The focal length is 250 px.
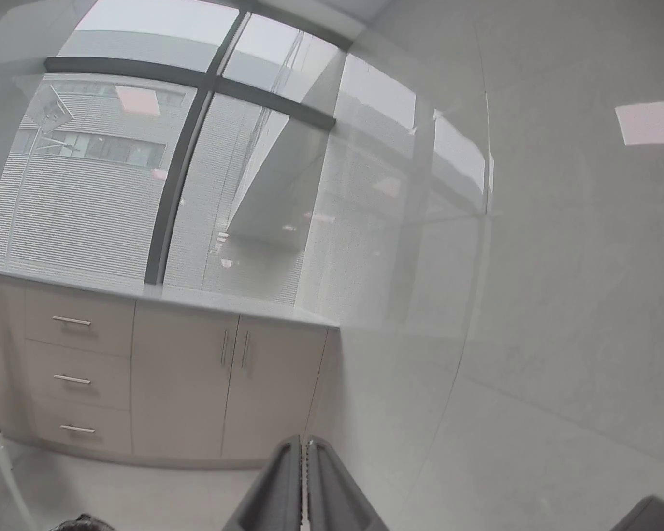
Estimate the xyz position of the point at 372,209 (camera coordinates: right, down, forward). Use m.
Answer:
(0.163, -0.224, 1.017)

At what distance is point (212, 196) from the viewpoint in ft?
4.18

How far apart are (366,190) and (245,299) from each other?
0.80 metres

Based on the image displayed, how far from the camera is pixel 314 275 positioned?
1358 millimetres

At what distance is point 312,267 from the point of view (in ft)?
4.60

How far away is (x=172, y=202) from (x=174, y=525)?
4.695 feet

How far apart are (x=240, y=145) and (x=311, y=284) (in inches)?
35.51

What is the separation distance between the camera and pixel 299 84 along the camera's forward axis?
5.014ft

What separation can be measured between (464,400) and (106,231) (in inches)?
63.45

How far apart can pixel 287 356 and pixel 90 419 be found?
0.86 m

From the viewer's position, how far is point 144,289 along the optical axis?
0.83 meters

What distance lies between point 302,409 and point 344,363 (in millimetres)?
310

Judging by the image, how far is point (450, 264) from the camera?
2.107ft

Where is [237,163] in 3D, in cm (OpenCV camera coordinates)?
(-52.2, -59.4, 133.8)

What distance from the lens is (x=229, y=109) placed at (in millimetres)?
1304

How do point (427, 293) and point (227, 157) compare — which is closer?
point (427, 293)

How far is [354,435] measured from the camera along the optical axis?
77.6cm

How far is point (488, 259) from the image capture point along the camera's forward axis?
21.50 inches

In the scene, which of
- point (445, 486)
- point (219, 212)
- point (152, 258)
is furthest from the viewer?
point (219, 212)

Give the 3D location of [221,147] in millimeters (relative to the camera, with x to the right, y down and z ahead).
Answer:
(-600, -686, 1293)

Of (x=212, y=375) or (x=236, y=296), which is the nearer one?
(x=212, y=375)

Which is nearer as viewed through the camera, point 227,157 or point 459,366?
point 459,366

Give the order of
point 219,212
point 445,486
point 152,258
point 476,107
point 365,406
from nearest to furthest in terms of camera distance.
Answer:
point 445,486, point 476,107, point 365,406, point 152,258, point 219,212
